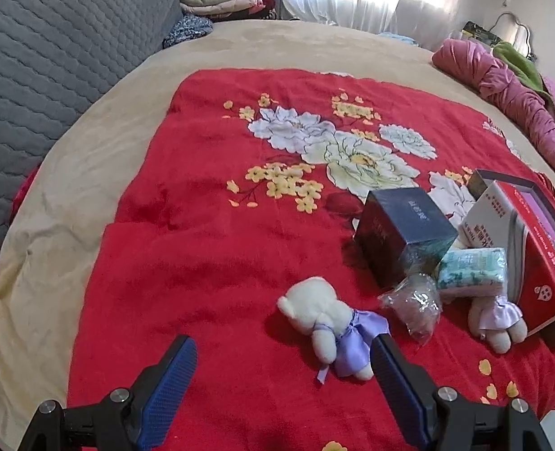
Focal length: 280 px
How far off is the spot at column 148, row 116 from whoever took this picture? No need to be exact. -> 47 centimetres.
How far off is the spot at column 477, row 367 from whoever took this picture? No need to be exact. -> 19 centimetres.
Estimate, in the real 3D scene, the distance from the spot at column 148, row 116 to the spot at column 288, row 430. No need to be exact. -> 54 centimetres.
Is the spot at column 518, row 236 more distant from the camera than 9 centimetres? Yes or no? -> Yes.
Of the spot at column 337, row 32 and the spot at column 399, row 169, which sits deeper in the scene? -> The spot at column 337, row 32.
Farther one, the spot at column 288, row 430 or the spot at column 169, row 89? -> The spot at column 169, row 89.
